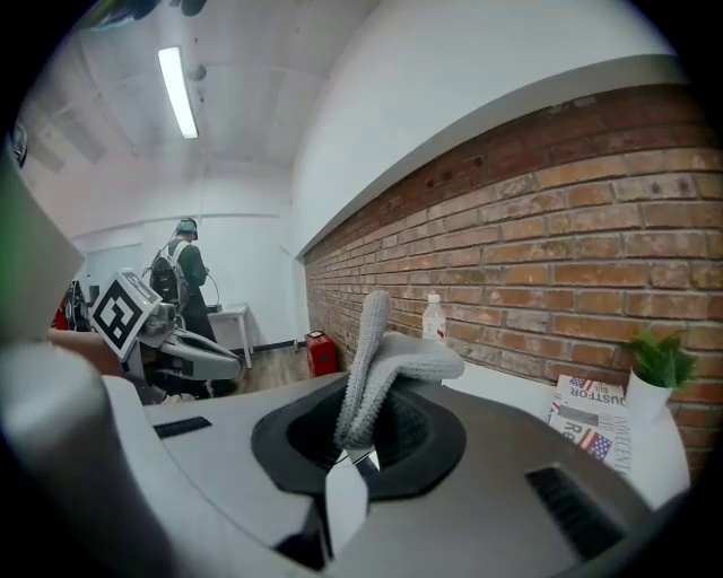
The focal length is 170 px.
| the grey cloth at (391, 367) to point (358, 388) straight line (inches) | 0.8 |
| point (358, 175) to point (245, 200) dist (inches) | 97.7 |
| depth of the grey cloth at (391, 367) (inches) | 3.1 |
| more remote of point (216, 325) and point (358, 175) | point (216, 325) |
| greater camera distance (point (445, 203), point (358, 388)) | point (445, 203) |
| 3D distance between point (445, 203) and point (307, 269) (inches) | 85.3 |
| estimated depth of point (517, 224) (inches) | 13.3 |
